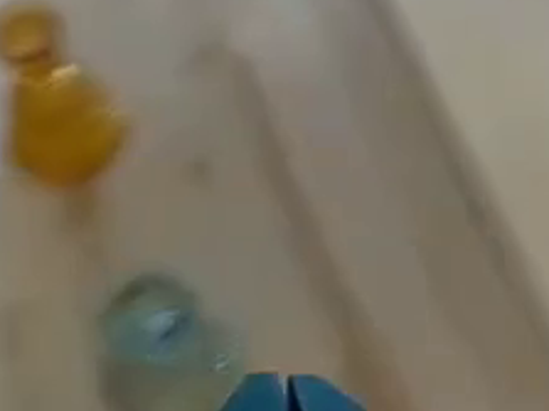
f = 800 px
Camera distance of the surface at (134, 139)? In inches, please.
18 inches.
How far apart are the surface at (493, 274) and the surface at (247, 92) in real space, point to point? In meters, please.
0.17 meters.
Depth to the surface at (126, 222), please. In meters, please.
0.44 meters.
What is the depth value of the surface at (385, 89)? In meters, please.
0.48 meters.
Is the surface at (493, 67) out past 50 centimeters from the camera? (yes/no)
No.
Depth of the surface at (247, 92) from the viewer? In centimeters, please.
48 centimeters.
